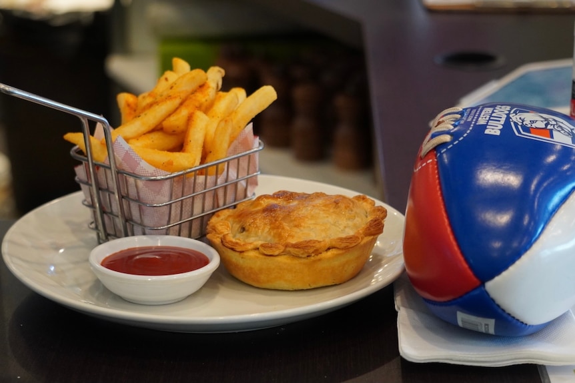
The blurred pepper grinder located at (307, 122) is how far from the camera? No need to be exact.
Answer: 1.67 metres.
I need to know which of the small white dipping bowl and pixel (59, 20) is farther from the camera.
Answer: Pixel (59, 20) is farther.
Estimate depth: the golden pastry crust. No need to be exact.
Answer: Somewhere near 0.70 metres.
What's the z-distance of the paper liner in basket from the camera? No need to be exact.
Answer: The paper liner in basket sits about 0.75 metres away.
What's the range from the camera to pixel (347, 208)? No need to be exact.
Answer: Roughly 0.73 metres from the viewpoint.
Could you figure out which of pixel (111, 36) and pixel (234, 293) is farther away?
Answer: Pixel (111, 36) is farther.
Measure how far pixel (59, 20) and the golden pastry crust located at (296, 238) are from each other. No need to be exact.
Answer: Just about 1.58 metres.
